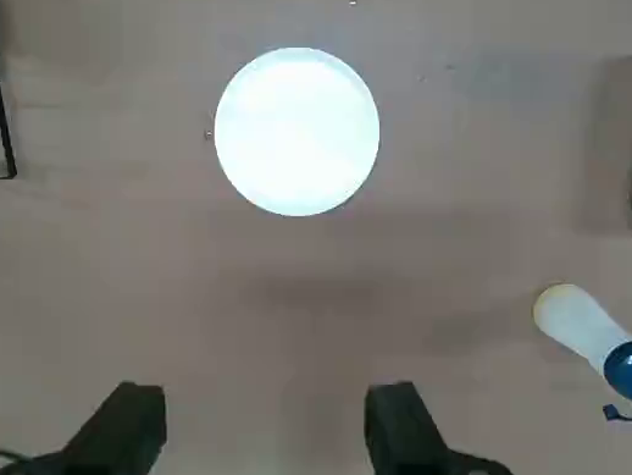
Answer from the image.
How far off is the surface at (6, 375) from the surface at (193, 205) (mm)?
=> Looks like 361 millimeters.
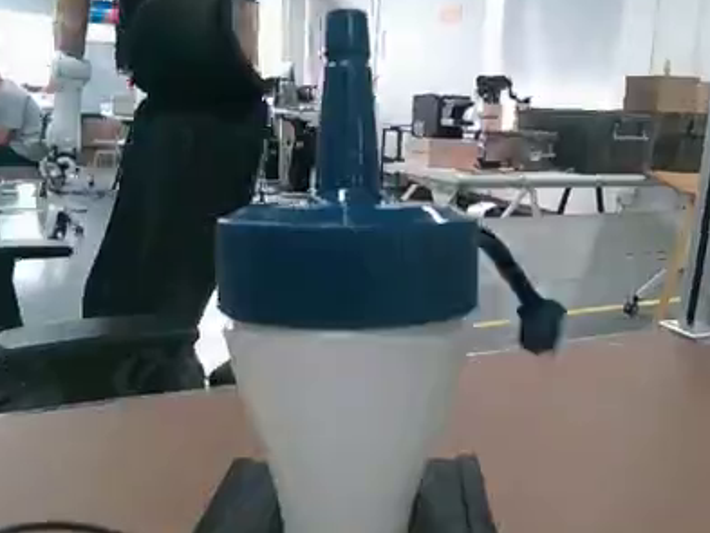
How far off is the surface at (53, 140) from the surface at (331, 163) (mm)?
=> Looks like 1977 millimeters.
